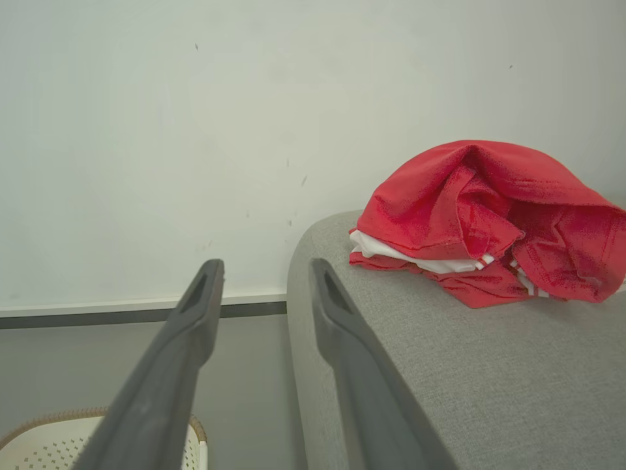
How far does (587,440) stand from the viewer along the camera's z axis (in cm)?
21.1

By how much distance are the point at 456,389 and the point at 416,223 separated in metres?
0.16

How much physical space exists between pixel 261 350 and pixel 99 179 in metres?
0.51

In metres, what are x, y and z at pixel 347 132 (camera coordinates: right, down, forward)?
(0.063, -0.195, 0.641)

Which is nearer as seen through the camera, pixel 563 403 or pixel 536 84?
pixel 563 403

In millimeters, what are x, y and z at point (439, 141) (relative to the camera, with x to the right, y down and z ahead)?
(244, -182, 672)

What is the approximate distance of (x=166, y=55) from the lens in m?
0.54

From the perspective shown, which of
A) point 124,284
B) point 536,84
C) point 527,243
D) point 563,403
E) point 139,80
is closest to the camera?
point 563,403

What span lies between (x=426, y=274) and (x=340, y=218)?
0.683 feet

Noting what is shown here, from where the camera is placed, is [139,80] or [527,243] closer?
[527,243]

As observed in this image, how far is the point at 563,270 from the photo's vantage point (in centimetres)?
29.9

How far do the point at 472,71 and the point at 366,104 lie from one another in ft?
0.64

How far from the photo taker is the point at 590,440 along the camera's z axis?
0.21m

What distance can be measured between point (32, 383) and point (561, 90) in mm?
1243

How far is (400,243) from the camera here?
0.34m

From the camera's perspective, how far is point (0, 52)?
0.50 m

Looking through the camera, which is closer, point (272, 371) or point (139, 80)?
point (139, 80)

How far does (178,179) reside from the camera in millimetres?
638

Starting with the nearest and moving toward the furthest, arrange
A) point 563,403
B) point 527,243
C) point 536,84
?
point 563,403
point 527,243
point 536,84

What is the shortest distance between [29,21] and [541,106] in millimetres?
927

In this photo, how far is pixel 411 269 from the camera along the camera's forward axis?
1.206 feet

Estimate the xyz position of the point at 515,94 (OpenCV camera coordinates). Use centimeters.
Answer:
(37.3, -26.0, 64.6)

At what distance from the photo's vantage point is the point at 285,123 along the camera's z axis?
2.028 feet
